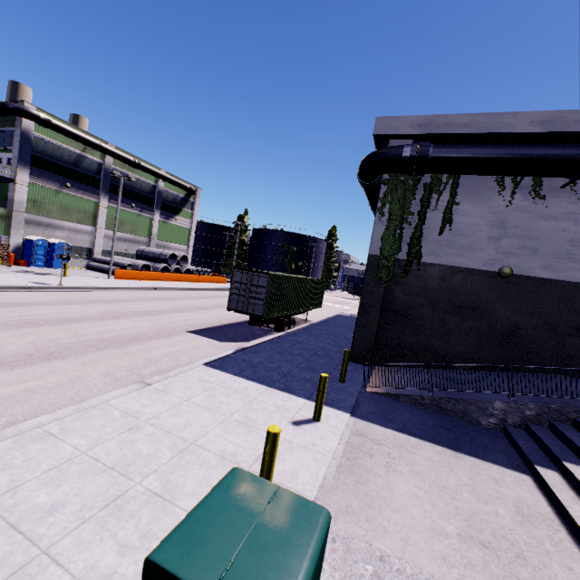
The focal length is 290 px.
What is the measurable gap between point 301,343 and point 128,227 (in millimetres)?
34119

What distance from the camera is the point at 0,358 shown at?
8414 mm

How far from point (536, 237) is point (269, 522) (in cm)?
1338

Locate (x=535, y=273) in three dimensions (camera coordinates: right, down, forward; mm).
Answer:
(9411, -644, 11133)

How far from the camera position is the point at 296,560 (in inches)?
103

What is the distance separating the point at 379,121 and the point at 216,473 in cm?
1355

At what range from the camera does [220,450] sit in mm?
5562

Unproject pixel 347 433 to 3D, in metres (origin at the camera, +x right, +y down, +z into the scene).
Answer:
(1.40, 3.49, 7.04)

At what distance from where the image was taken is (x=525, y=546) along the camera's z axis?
15.0 ft

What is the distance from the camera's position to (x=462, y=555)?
420cm

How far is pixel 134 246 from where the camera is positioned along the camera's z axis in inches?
1576

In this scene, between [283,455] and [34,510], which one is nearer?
[34,510]

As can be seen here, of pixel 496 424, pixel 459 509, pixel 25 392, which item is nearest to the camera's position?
pixel 459 509

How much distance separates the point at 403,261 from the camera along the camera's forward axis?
12836 millimetres

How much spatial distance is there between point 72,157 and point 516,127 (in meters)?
38.7

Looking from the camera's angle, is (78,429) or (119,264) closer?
(78,429)

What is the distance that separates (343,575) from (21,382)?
27.5 feet

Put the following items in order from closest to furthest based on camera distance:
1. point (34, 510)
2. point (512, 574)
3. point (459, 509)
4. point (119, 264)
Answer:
point (34, 510), point (512, 574), point (459, 509), point (119, 264)

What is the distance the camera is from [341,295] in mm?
70062

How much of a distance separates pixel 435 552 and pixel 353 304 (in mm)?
45825

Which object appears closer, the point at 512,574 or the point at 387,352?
the point at 512,574

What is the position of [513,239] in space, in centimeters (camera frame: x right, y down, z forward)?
(877, -197, 1138)

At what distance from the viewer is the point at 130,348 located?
1097 centimetres
